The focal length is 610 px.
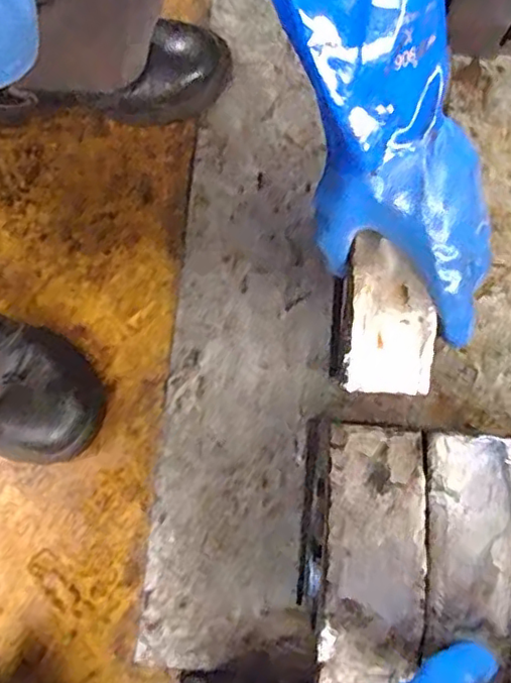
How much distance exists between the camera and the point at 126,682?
1.886ft

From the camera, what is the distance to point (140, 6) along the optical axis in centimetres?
43.3

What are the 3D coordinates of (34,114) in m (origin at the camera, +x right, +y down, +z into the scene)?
(-0.221, -0.231, 0.613)

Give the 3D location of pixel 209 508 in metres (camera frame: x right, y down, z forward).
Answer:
(-0.038, 0.144, 0.571)

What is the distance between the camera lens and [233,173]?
1.922 feet

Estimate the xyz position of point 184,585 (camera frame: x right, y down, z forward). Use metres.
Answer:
(-0.058, 0.208, 0.573)

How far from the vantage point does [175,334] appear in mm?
584

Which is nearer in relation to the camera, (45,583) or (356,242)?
(356,242)

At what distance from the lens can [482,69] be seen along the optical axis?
22.46 inches

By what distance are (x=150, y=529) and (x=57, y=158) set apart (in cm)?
36.3

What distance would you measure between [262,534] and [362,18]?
0.43 m

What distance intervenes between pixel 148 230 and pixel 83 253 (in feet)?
0.22

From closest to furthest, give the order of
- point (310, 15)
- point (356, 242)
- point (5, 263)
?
point (310, 15)
point (356, 242)
point (5, 263)

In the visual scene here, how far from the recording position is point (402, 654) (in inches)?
15.02

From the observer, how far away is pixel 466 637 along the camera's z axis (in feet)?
1.23

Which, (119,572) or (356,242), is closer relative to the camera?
(356,242)

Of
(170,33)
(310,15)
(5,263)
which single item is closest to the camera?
(310,15)

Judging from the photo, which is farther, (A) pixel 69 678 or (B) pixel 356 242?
(A) pixel 69 678

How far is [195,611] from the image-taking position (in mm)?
572

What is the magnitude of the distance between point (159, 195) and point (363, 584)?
392 mm

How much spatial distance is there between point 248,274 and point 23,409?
22.4 centimetres

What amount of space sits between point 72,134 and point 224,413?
31.6 cm

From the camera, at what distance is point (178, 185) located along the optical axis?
0.59 meters
